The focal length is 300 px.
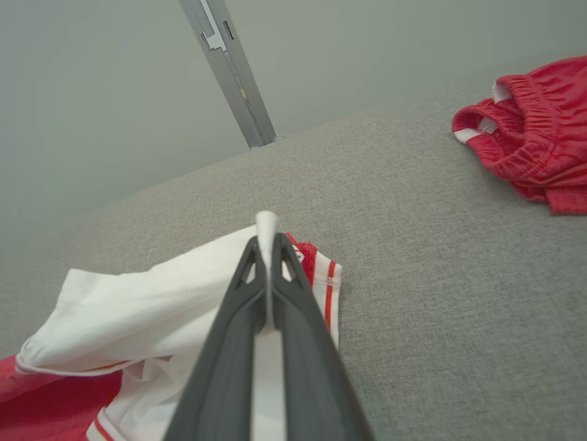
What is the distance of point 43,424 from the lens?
0.585 feet

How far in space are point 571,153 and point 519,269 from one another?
74 millimetres

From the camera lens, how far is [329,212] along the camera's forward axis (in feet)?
0.845

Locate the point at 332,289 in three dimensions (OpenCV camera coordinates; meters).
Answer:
(0.024, 0.042, 0.190)

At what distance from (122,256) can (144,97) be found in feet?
1.597

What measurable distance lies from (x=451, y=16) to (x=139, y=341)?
0.754 m

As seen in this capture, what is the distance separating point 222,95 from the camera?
0.661m

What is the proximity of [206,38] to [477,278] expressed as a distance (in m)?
0.640

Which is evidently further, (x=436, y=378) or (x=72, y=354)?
(x=436, y=378)

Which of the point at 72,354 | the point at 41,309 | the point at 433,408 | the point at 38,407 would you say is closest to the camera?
the point at 72,354

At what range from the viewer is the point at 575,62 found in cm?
24.9

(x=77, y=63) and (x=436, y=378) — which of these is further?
(x=77, y=63)

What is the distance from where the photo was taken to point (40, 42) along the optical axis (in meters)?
0.555

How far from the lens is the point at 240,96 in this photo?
67.0cm

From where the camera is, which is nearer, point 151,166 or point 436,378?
point 436,378

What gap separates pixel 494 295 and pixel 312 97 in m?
0.606

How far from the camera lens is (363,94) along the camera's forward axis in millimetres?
687

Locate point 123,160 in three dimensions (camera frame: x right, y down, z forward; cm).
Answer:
(-43.5, -15.5, 72.9)

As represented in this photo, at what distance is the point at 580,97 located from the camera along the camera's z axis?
8.55 inches

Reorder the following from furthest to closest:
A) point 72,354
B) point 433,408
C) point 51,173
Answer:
1. point 51,173
2. point 433,408
3. point 72,354

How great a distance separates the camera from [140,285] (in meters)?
0.132

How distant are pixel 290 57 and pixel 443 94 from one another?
0.376 meters

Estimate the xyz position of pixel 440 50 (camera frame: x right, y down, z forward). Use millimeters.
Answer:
(298, -346, 641)
